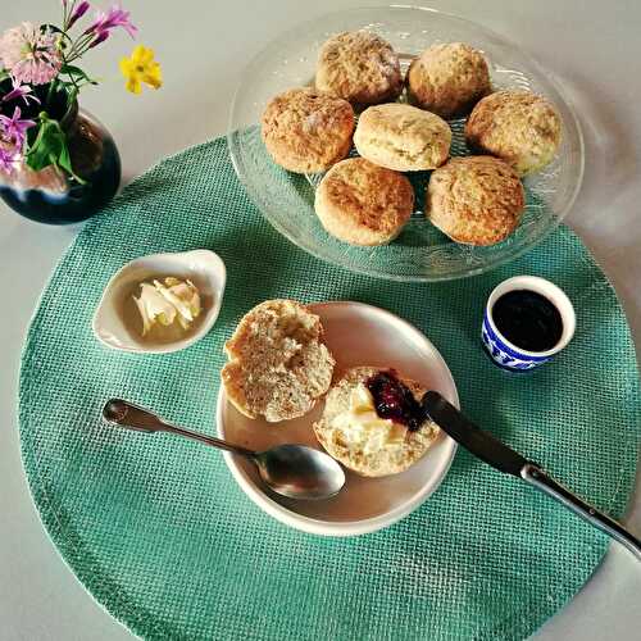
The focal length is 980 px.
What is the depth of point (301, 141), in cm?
57.7
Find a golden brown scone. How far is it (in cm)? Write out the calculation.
Position in the image: (368, 430)
Endpoints: (326, 401), (419, 458)
Apparent span = sqrt((419 - 326)^2 + (458 - 401)^2) = 109 px
True span ≈ 5.9 cm
Distance = focal length * true span / apparent span = 980 * 5.9 / 109 = 53.0 cm
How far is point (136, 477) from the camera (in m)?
0.550
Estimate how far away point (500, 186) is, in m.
0.562
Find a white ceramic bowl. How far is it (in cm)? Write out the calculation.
Position in the image: (358, 491)
Endpoints: (299, 527), (404, 322)
Apparent span = sqrt((404 - 299)^2 + (527 - 322)^2) = 230 px
True span ≈ 12.8 cm
Distance = focal length * true span / apparent span = 980 * 12.8 / 230 = 54.5 cm
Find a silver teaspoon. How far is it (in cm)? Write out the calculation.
Position in the image: (269, 463)
Endpoints: (103, 409), (344, 483)
Apparent span = sqrt((344 - 103)^2 + (483 - 409)^2) = 252 px
True span ≈ 13.7 cm
Distance = focal length * true span / apparent span = 980 * 13.7 / 252 = 53.3 cm
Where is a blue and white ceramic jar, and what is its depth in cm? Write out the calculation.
Position in the image: (508, 348)
Endpoints: (496, 363), (555, 285)
Apparent span = sqrt((555 - 496)^2 + (363 - 285)^2) = 98 px
True span ≈ 5.6 cm
Distance = focal length * true span / apparent span = 980 * 5.6 / 98 = 56.0 cm
